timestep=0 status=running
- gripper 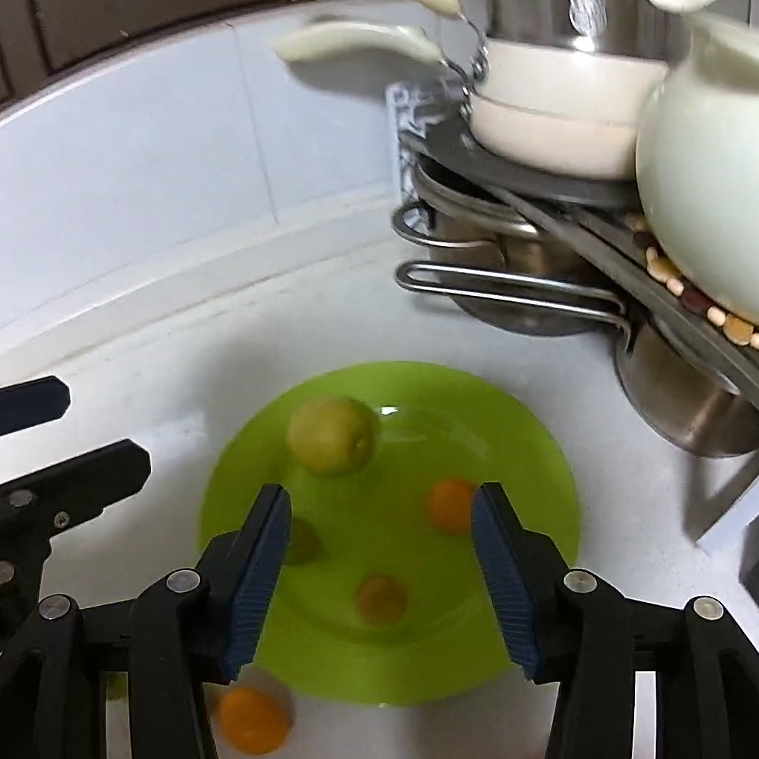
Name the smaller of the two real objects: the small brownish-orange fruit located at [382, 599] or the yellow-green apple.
small brownish-orange fruit
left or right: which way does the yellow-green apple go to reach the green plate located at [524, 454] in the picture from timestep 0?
right
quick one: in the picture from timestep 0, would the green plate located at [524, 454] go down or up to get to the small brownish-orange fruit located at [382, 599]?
down
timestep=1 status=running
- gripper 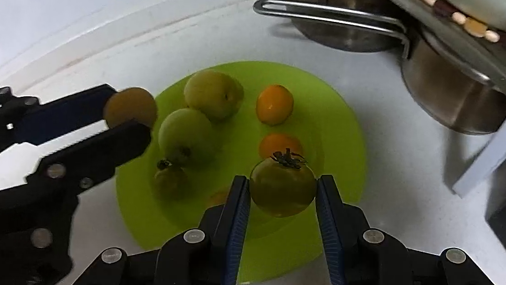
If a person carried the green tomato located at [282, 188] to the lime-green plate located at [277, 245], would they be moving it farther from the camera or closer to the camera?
farther
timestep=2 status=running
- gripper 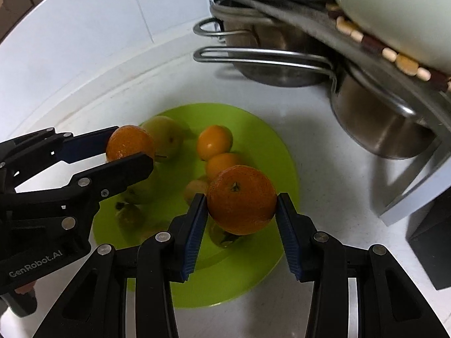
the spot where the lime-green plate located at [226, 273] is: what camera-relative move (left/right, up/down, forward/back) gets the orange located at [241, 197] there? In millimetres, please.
left by 12, down by 75, forward by 34
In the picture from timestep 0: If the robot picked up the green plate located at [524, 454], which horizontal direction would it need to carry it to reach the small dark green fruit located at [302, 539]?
left
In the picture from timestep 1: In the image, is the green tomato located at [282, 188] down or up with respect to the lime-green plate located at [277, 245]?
up
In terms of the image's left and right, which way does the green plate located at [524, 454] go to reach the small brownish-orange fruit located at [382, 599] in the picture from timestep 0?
left
